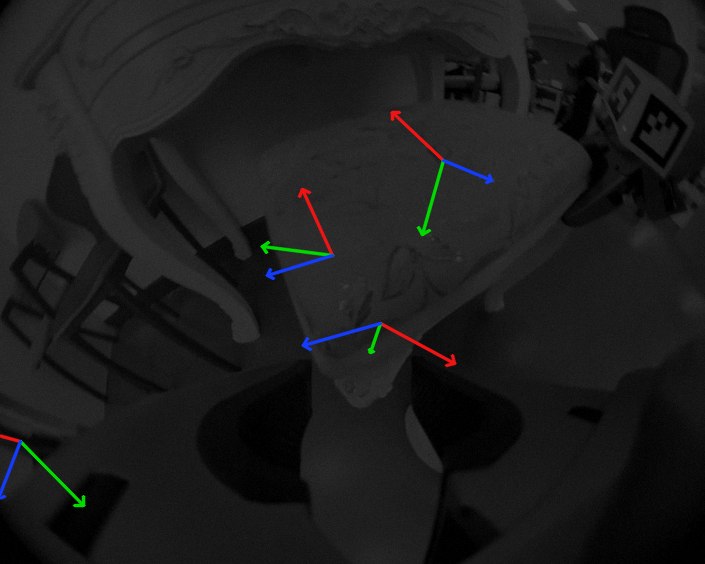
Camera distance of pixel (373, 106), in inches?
That's 19.2 in.
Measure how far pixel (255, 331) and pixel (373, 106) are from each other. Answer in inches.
It's about 30.1 in.
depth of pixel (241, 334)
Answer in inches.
Depth: 17.3 in.
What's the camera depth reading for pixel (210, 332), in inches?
Depth: 18.0 in.
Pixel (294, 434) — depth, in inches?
I'd say 2.9 in.
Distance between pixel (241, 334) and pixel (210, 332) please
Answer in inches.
Somewhere around 4.4 in.
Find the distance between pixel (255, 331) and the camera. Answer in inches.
I'd estimate 17.2 in.
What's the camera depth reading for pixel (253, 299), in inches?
Maybe 19.0 in.
